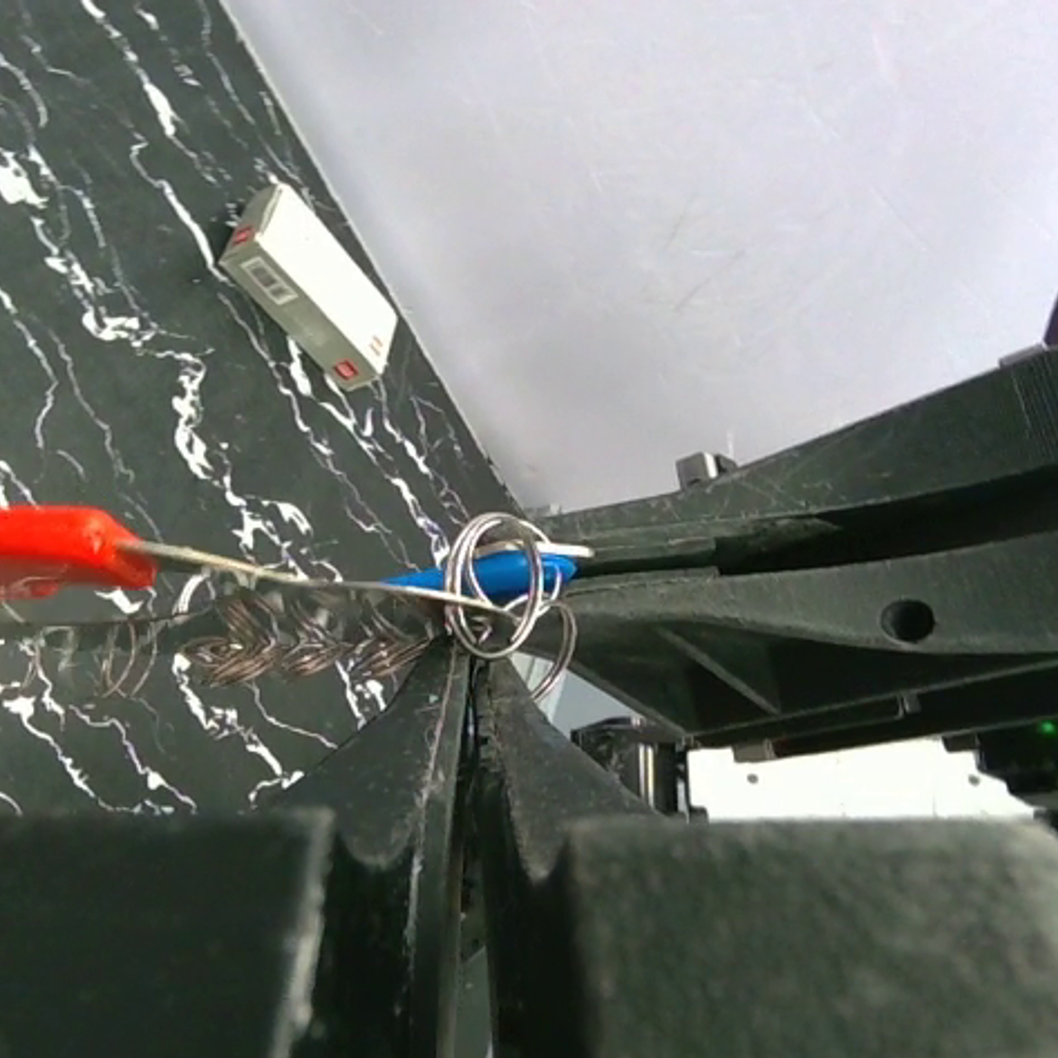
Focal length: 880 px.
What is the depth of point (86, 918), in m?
0.031
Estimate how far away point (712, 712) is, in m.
0.200
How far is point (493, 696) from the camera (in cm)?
11.3
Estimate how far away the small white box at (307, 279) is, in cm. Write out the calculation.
Real span ~ 11.8 cm
Opposite edges: (245, 215), (386, 361)
Span in the image = sqrt((386 - 245)**2 + (361 - 215)**2) = 203 px
Distance from the camera = focal length * real span / span in the image = 880 * 11.8 / 203 = 51.2 cm
